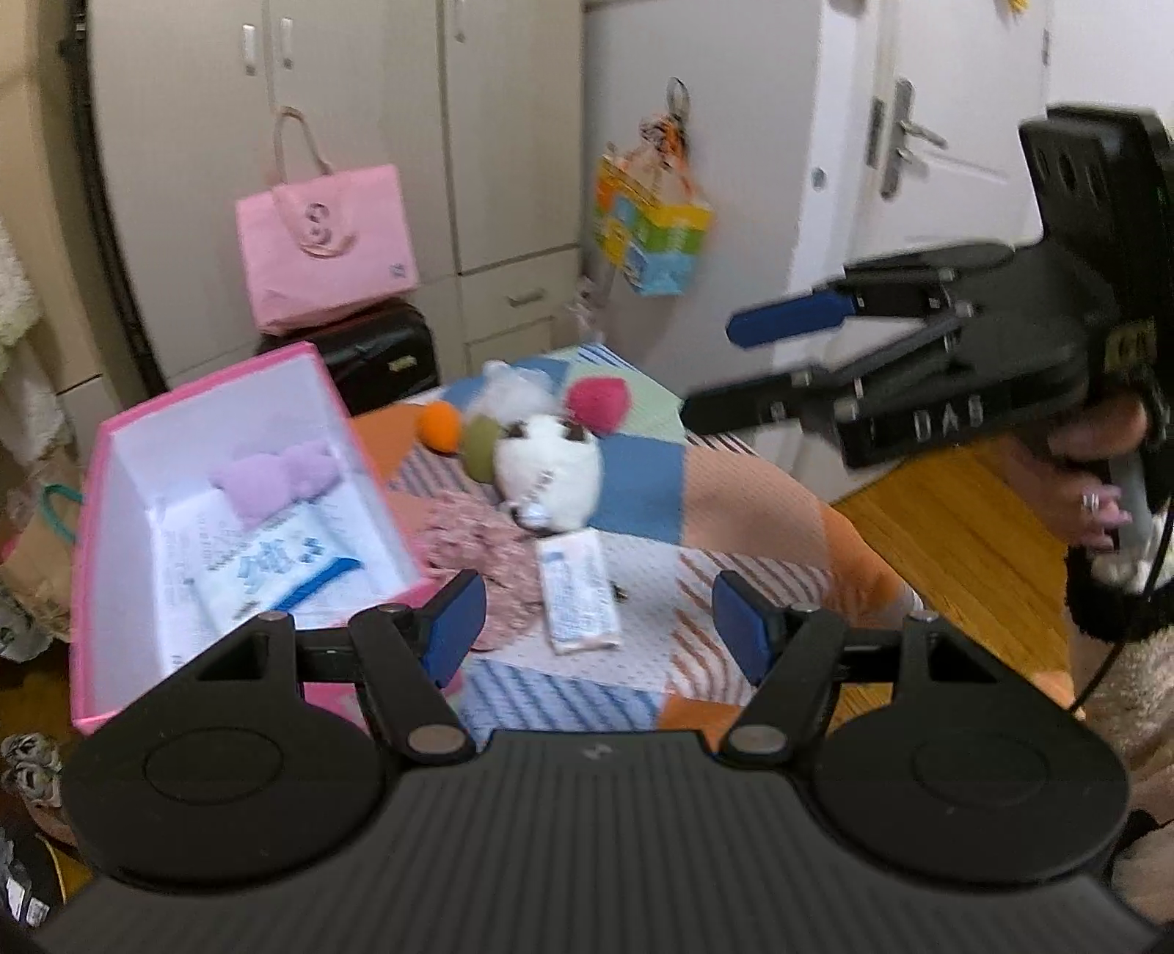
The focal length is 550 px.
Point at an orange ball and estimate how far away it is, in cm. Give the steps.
Position in the image: (438, 425)
Endpoints: (434, 451), (444, 401)
Apparent span = √((444 − 434)² + (451 − 401)²) = 51 px
True span ≈ 4.4 cm
Depth = focal length × true span / apparent span = 550 × 4.4 / 51 = 47.5 cm
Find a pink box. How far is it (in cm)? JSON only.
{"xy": [152, 514], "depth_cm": 37.1}
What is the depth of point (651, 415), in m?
0.525
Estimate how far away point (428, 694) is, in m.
0.072
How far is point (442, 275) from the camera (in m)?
1.164
